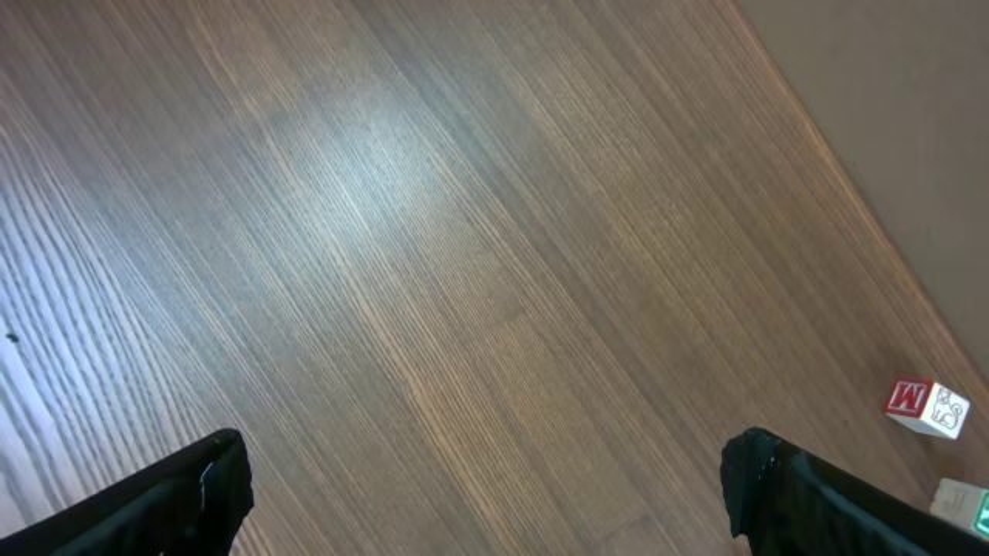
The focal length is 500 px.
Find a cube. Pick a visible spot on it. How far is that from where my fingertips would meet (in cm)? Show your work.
Where the fingertips would meet: pixel (491, 456), depth ~ 9.5 cm
Cube: pixel (924, 406), depth ~ 34.8 cm
Forward = object depth - fingertip depth = 34.8 - 9.5 = 25.3 cm
Right of the fingertips ~ 30.1 cm
Down from the fingertips ~ 5.6 cm
Total distance = sqrt(forward**2 + right**2 + down**2) = sqrt(25.3**2 + 30.1**2 + 5.6**2) = 39.7 cm
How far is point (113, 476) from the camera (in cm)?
31.1
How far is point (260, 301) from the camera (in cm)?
33.4
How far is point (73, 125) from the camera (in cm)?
33.4
